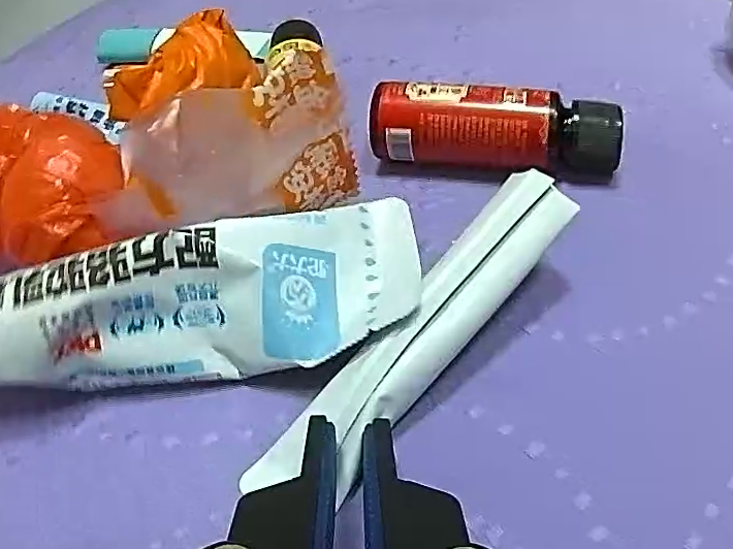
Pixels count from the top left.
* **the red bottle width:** 1 in.
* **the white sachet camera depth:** 5 in.
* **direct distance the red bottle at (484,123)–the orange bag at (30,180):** 5 in.
